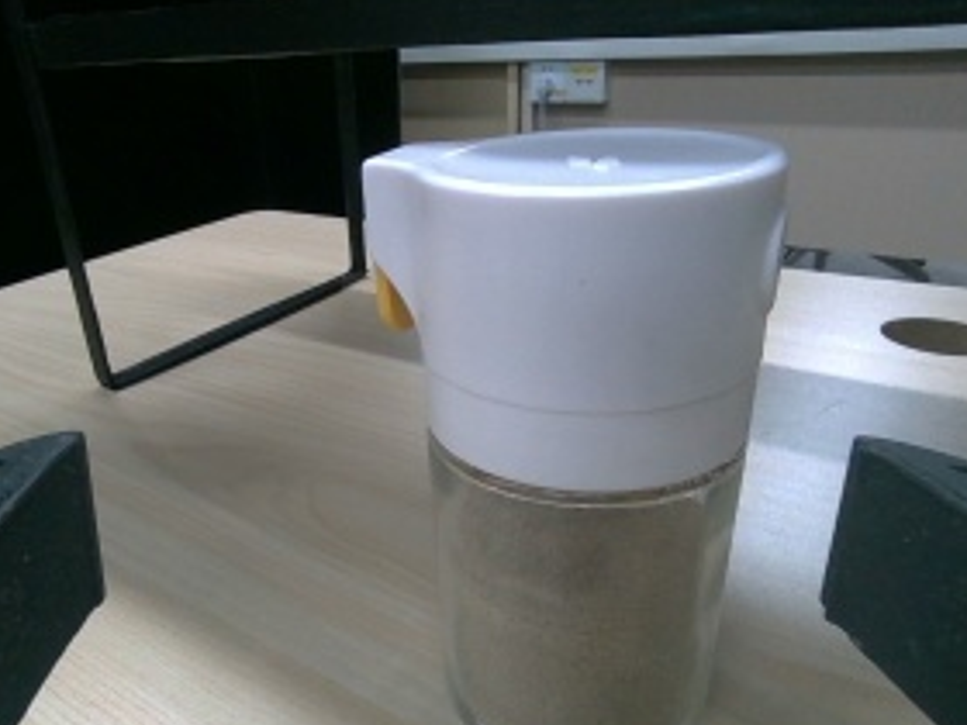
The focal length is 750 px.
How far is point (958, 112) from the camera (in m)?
1.28
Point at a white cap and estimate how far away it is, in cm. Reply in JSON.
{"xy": [575, 246], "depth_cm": 10.7}
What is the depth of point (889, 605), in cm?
8.6
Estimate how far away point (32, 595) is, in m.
0.08
